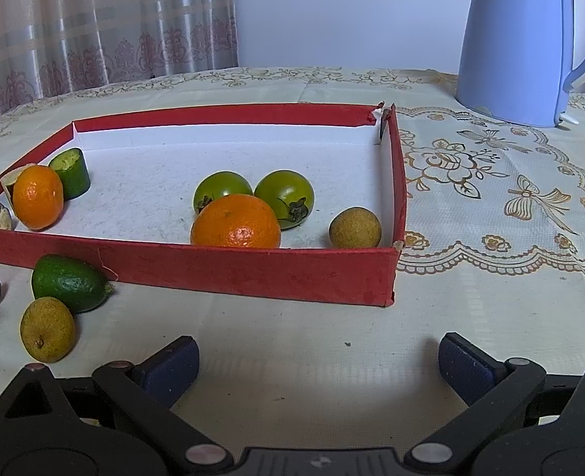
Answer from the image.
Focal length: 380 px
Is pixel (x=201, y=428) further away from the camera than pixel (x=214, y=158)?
No.
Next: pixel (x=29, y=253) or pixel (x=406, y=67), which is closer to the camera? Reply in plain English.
Pixel (x=29, y=253) is the nearer one.
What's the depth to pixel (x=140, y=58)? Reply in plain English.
Its depth is about 1006 millimetres.
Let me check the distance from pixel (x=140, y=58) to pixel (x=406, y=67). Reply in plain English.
The distance is about 789 millimetres.
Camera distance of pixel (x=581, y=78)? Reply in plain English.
Around 330 millimetres.
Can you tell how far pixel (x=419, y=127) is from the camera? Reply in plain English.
Estimated at 361 millimetres.
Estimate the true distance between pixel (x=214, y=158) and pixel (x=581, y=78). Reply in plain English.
It comes to 419 millimetres.
